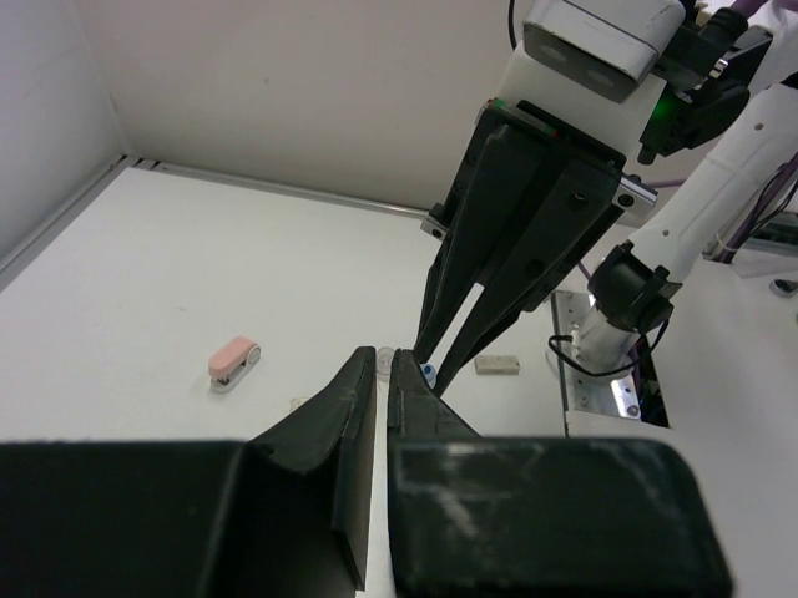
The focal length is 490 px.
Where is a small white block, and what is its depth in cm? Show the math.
Location: (489, 364)
Opposite edges: (475, 365), (519, 365)
Span in the image = 519 - 475 = 44 px
Real span ≈ 5.6 cm
Depth = focal length × real span / span in the image = 490 × 5.6 / 44 = 62.4 cm
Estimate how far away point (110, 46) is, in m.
0.742
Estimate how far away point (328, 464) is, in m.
0.060
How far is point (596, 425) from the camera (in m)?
0.563
